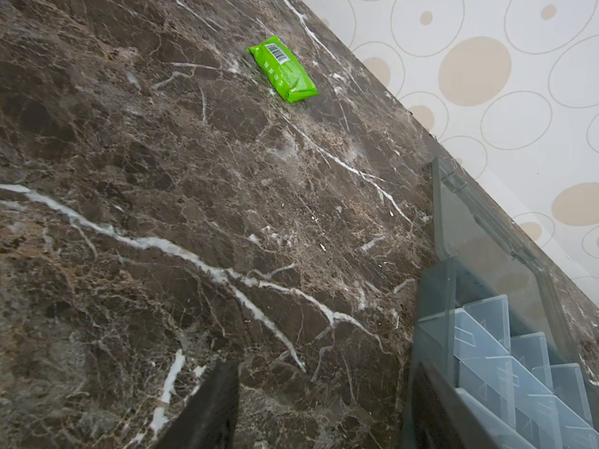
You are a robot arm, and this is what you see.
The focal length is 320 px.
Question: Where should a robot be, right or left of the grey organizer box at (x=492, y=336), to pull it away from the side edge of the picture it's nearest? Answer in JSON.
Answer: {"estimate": "left"}

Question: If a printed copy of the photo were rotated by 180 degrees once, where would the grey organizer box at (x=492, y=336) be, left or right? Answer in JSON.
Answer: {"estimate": "left"}

